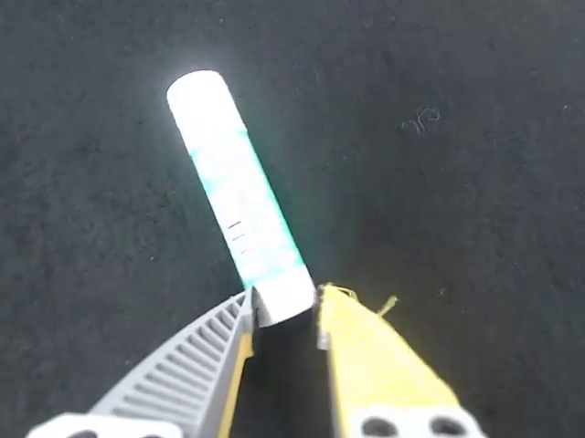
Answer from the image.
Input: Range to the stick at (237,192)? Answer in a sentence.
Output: The camera is separated from the stick at (237,192) by 14.0 cm.
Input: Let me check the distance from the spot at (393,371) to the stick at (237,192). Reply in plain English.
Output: Straight-line distance, the spot at (393,371) to the stick at (237,192): 7.5 cm.
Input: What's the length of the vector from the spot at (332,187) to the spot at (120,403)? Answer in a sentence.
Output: The distance from the spot at (332,187) to the spot at (120,403) is 10.7 cm.
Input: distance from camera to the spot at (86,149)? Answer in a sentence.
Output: By my estimate, the spot at (86,149) is 16.2 cm from the camera.
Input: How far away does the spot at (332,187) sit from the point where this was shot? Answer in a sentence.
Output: In this image, the depth of the spot at (332,187) is roughly 16.3 cm.
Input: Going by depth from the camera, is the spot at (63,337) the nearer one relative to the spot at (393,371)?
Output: No.
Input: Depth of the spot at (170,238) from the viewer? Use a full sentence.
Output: The camera's distance to the spot at (170,238) comes out to 15.9 cm.
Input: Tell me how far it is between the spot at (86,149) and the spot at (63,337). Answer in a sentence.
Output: The vector from the spot at (86,149) to the spot at (63,337) has a length of 7.0 cm.
